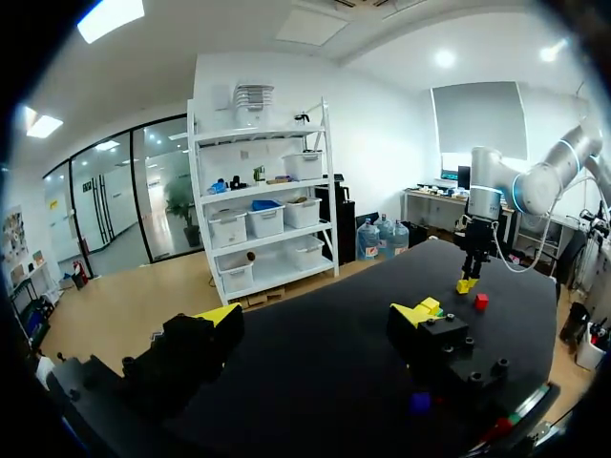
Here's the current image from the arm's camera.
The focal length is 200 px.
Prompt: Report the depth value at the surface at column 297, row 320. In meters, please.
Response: 0.46 m

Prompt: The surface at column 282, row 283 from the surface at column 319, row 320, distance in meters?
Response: 1.34 m

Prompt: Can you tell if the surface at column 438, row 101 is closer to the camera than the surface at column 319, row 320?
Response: No

